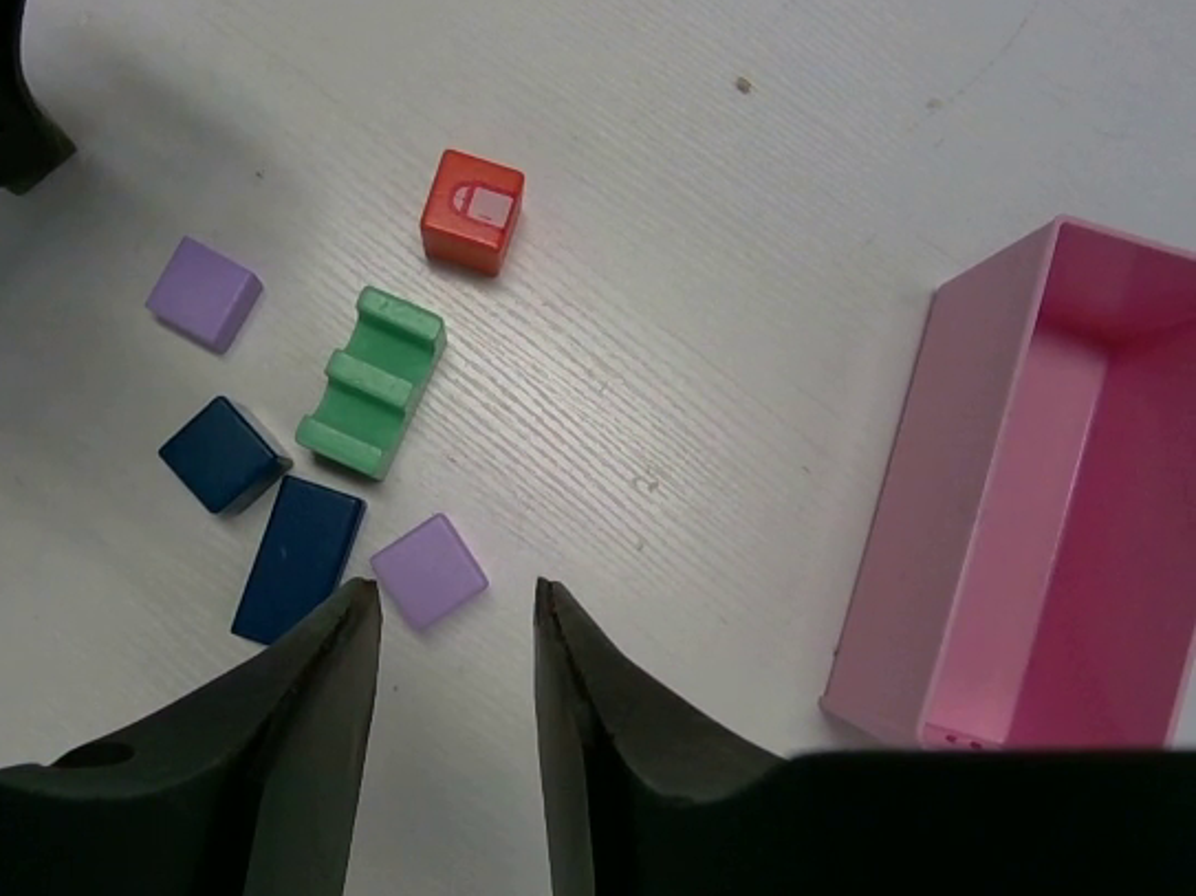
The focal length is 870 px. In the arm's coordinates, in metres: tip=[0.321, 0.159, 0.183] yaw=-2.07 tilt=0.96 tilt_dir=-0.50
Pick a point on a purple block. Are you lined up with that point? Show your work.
Purple block: at (430, 571)
Going straight down, the gripper lands at: (468, 587)
Gap right in the picture ≈ -0.013 m
Gap up in the picture ≈ 0.005 m
Picture right, in the arm's axes = (cos(yaw), sin(yaw)) = (cos(-2.07), sin(-2.07)) = (-0.479, -0.878)
Picture up, in the arm's axes = (-sin(yaw), cos(yaw)) = (0.878, -0.479)
Move = gap right × picture right + gap up × picture up = -0.013 × (-0.479, -0.878) + 0.005 × (0.878, -0.479) = (0.011, 0.009) m
New position = tip + move = (0.321, 0.159) + (0.011, 0.009) = (0.332, 0.168) m
Distance to move = √(0.011² + 0.009²) = 0.014 m
Lined up (within 0.02 m)? 0.014 < 0.02, so yes
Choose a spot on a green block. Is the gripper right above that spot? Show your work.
Green block: at (382, 373)
Going straight down, the gripper lands at: (468, 587)
Gap right in the picture ≈ -0.031 m
Gap up in the picture ≈ 0.072 m
Picture right, in the arm's axes = (cos(yaw), sin(yaw)) = (cos(-2.07), sin(-2.07)) = (-0.479, -0.878)
Picture up, in the arm's axes = (-sin(yaw), cos(yaw)) = (0.878, -0.479)
Move = gap right × picture right + gap up × picture up = -0.031 × (-0.479, -0.878) + 0.072 × (0.878, -0.479) = (0.078, -0.007) m
New position = tip + move = (0.321, 0.159) + (0.078, -0.007) = (0.399, 0.152) m
Distance to move = √(0.078² + (-0.007)²) = 0.078 m
Lined up (within 0.02 m)? 0.078 ≥ 0.02, so no
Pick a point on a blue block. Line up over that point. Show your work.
Blue block: at (223, 459)
Going straight down, the gripper lands at: (468, 587)
Gap right in the picture ≈ -0.083 m
Gap up in the picture ≈ 0.042 m
Picture right, in the arm's axes = (cos(yaw), sin(yaw)) = (cos(-2.07), sin(-2.07)) = (-0.479, -0.878)
Picture up, in the arm's axes = (-sin(yaw), cos(yaw)) = (0.878, -0.479)
Move = gap right × picture right + gap up × picture up = -0.083 × (-0.479, -0.878) + 0.042 × (0.878, -0.479) = (0.077, 0.053) m
New position = tip + move = (0.321, 0.159) + (0.077, 0.053) = (0.398, 0.212) m
Distance to move = √(0.077² + 0.053²) = 0.093 m
Lined up before the move (within 0.02 m)? 0.093 ≥ 0.02, so no
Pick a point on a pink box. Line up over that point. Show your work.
Pink box: at (1023, 613)
Going straight down, the gripper lands at: (468, 587)
Gap right in the picture ≈ 0.207 m
Gap up in the picture ≈ -0.008 m
Picture right, in the arm's axes = (cos(yaw), sin(yaw)) = (cos(-2.07), sin(-2.07)) = (-0.479, -0.878)
Picture up, in the arm's axes = (-sin(yaw), cos(yaw)) = (0.878, -0.479)
Move = gap right × picture right + gap up × picture up = 0.207 × (-0.479, -0.878) + (-0.008) × (0.878, -0.479) = (-0.106, -0.178) m
New position = tip + move = (0.321, 0.159) + (-0.106, -0.178) = (0.215, -0.019) m
Distance to move = √((-0.106)² + (-0.178)²) = 0.207 m
Lined up before the move (within 0.02 m)? 0.207 ≥ 0.02, so no
